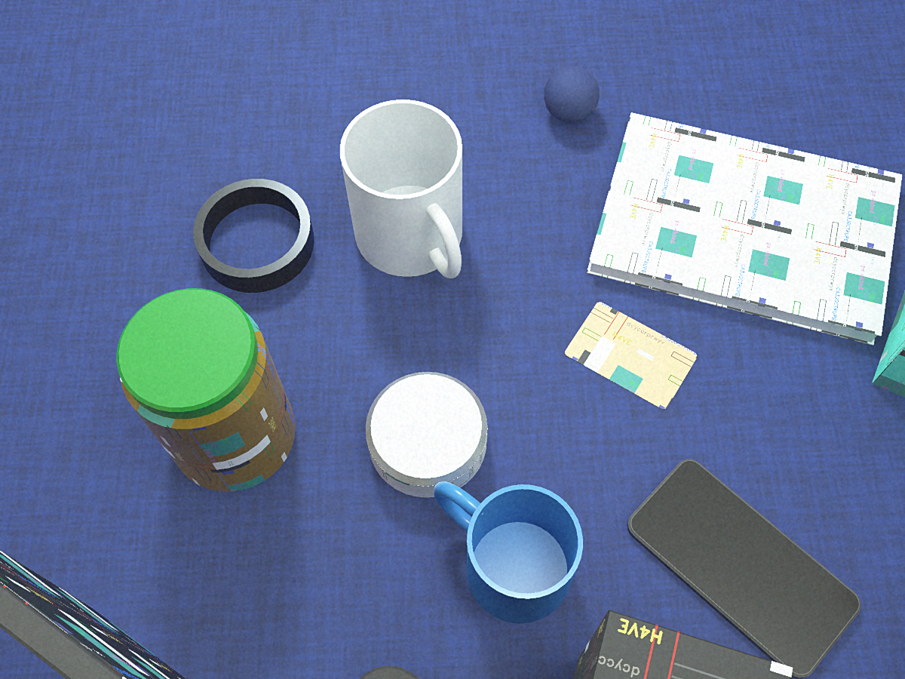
Distance, the mug at pixel (x=400, y=166) to the jar at pixel (x=207, y=388)? [millimeters]
Answer:
Close to 288 millimeters.
Tell me: the jar at pixel (x=207, y=388) or the mug at pixel (x=400, y=166), which is nearer the camera?
Answer:
The nearer one is the jar.
Could you estimate how far the spot at (x=835, y=271) is from the camera? [millimeters]
Answer:
Depth: 771 millimeters.
